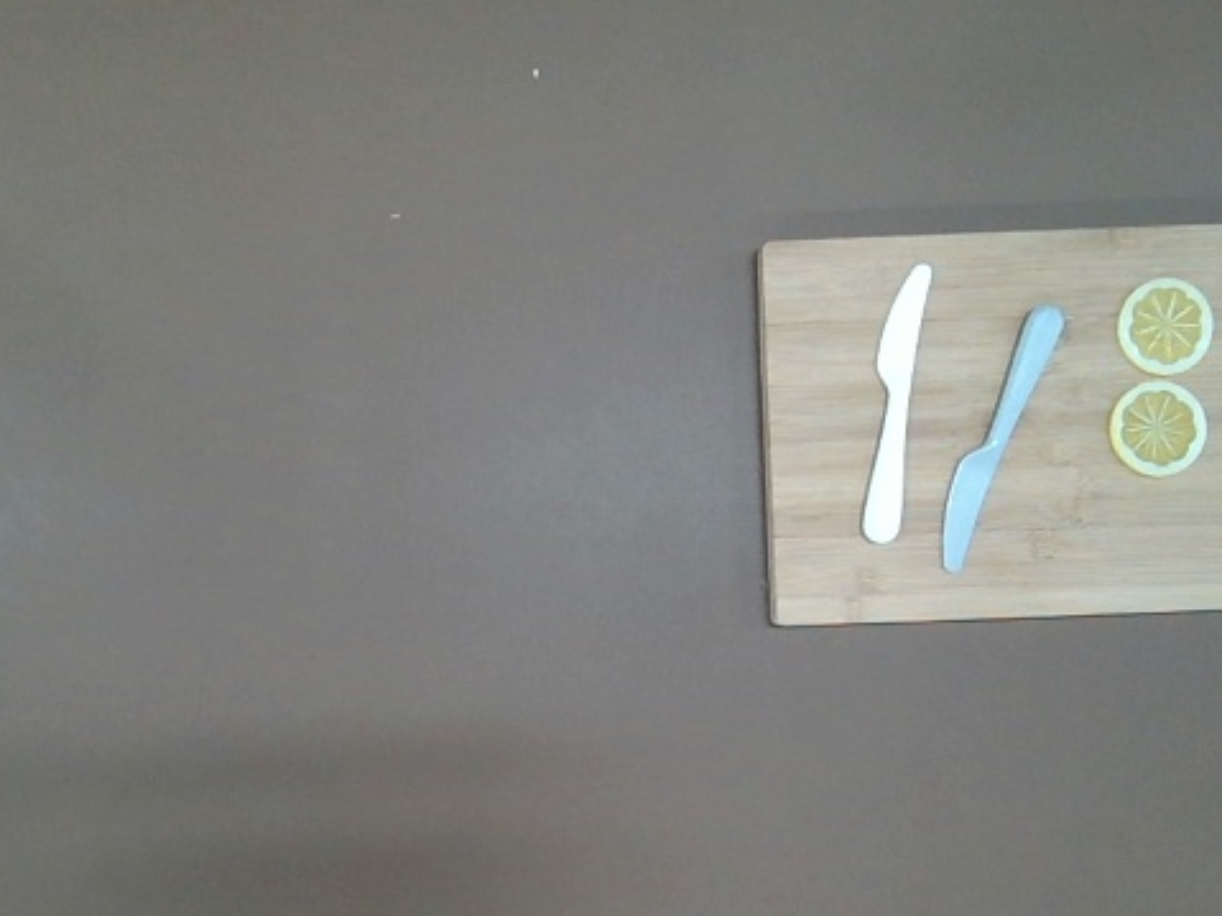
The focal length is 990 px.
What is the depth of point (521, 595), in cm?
62.8
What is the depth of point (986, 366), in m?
0.609
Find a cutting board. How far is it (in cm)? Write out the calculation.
Pixel: (1034, 427)
Endpoints: (1029, 232), (1042, 615)
Size in pixels = √((1042 − 1029)² + (615 − 232)²) = 383 px
Physical size ≈ 23.8 cm
Distance from the camera = focal length × physical size / size in pixels = 990 × 23.8 / 383 = 61.5 cm
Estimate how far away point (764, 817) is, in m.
0.627
